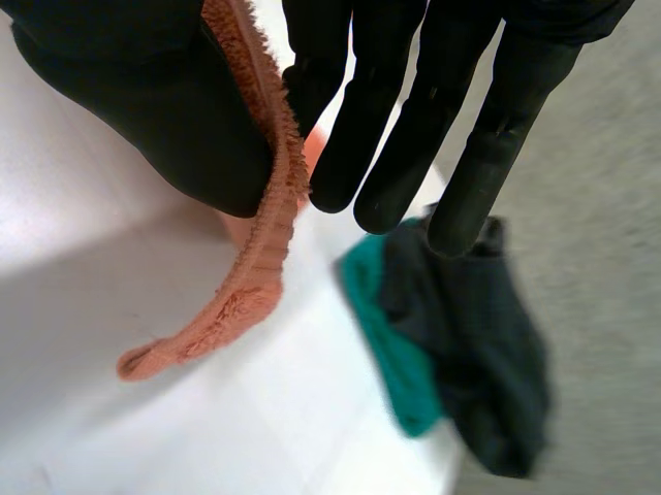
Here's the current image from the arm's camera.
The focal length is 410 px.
Question: Which of pixel 643,446 and pixel 150,195 is the camera farther from?
Answer: pixel 643,446

Question: Work out how far pixel 183,278 is from the camera's viewpoint. Round it.
Answer: 27 cm

Question: Please compare pixel 82,417 and pixel 269,475 and say which is nearer to the camera.
Answer: pixel 82,417

Question: Could you estimate how far pixel 276,363 is from the camera? Round it.
Answer: 29 cm

